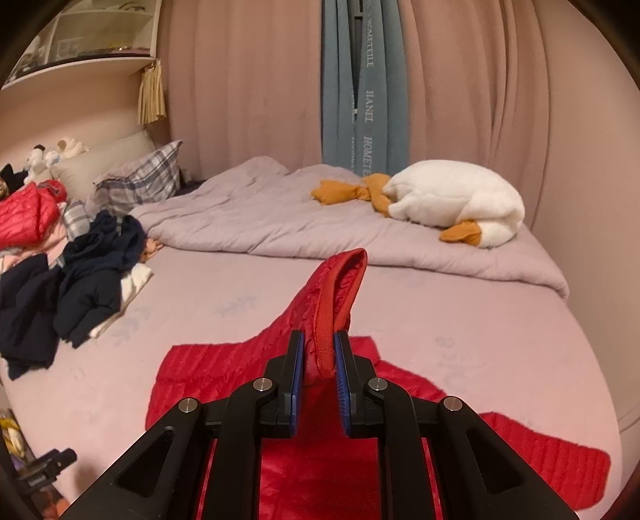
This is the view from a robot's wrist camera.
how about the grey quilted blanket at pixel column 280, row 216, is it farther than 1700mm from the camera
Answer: no
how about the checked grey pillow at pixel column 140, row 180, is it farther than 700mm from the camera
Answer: yes
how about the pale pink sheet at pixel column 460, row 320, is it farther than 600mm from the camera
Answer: no
